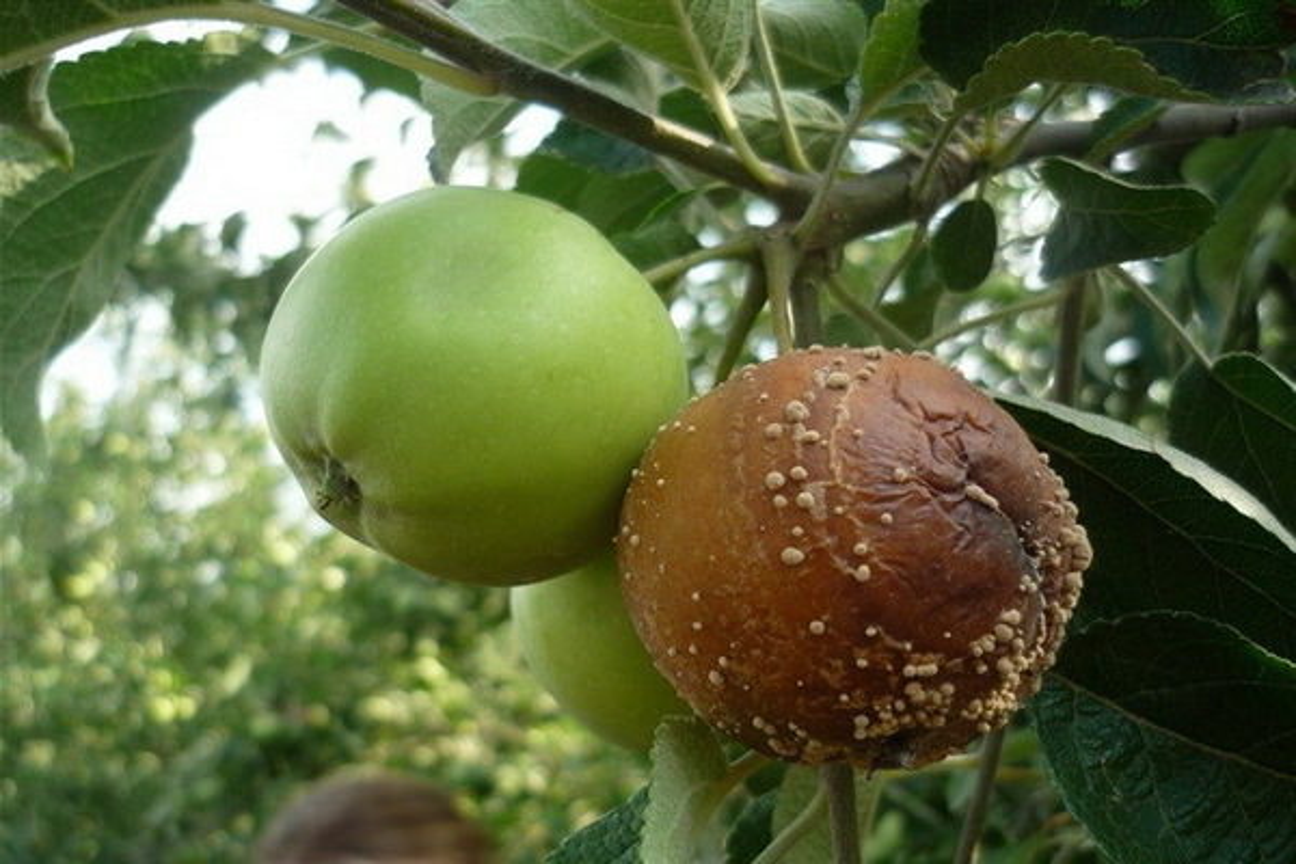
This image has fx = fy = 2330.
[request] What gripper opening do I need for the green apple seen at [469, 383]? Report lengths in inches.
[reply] 2.5 inches.
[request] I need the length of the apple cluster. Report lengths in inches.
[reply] 5.0 inches.
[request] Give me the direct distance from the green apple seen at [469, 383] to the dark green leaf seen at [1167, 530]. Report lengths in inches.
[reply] 4.6 inches.
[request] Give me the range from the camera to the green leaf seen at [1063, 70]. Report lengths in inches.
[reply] 14.3 inches.
